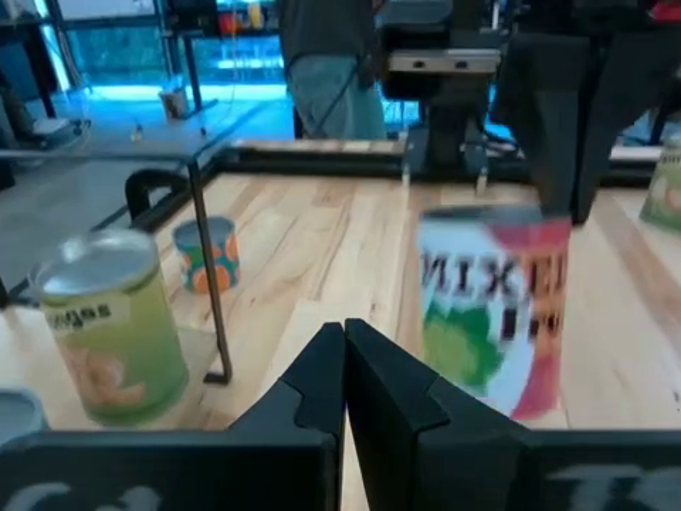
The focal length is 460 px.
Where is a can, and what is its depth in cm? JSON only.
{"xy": [97, 283], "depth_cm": 23.0}
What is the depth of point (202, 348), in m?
0.33
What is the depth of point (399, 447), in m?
0.07
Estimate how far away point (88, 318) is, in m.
0.23
